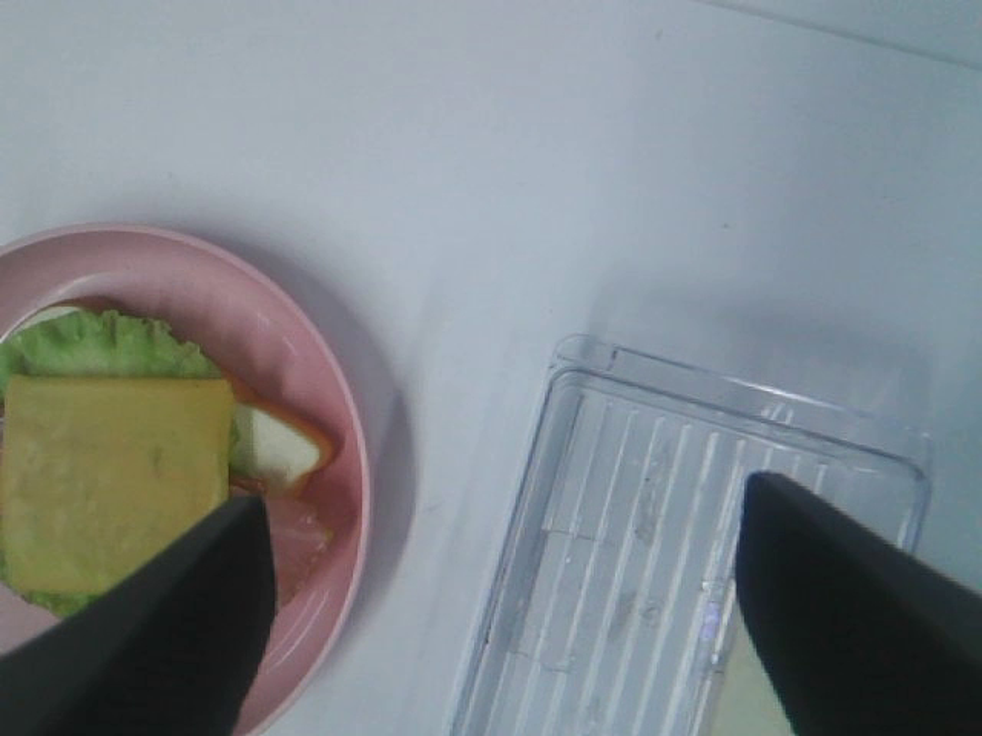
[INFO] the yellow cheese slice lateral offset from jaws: left: 0.138 m
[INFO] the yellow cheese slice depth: 0.289 m
